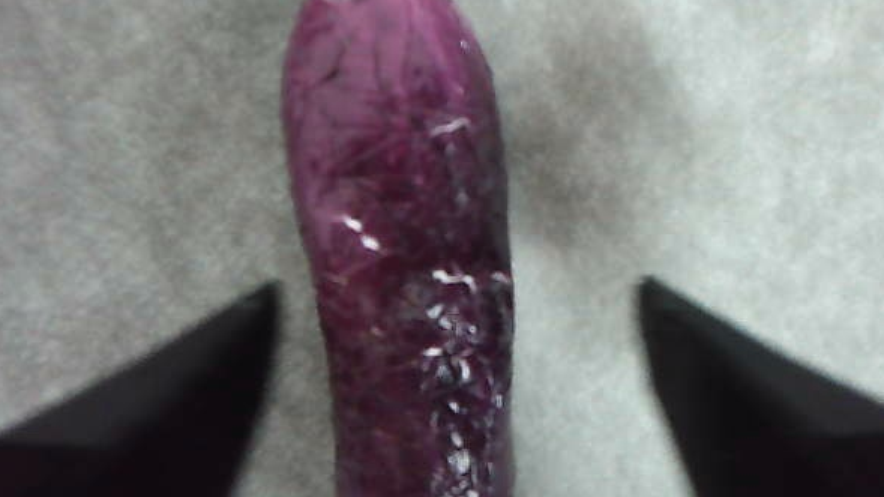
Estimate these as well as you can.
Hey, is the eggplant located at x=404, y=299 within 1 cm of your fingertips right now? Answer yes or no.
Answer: no
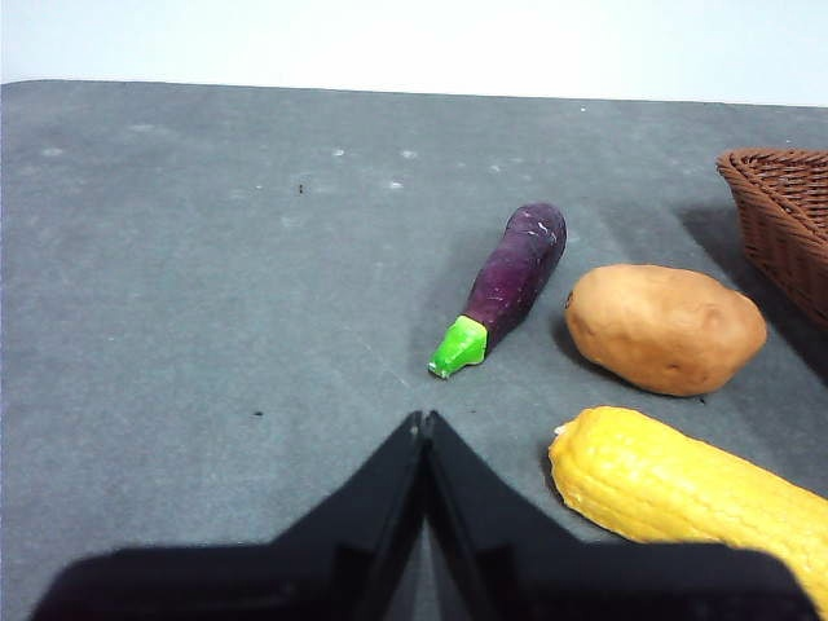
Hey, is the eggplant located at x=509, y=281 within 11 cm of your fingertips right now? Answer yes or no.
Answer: no
